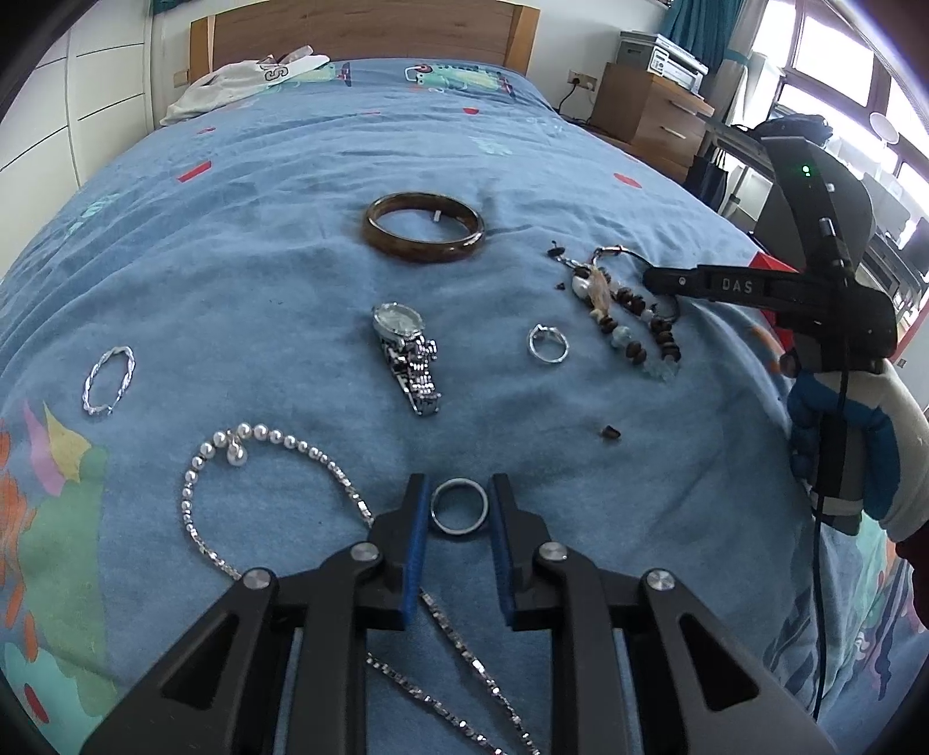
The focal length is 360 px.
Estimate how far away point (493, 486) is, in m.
0.110
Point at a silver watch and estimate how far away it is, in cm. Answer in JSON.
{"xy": [398, 323], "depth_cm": 15.1}
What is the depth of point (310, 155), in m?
0.266
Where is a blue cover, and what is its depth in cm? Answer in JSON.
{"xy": [218, 252], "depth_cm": 16.0}
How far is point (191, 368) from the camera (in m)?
0.122
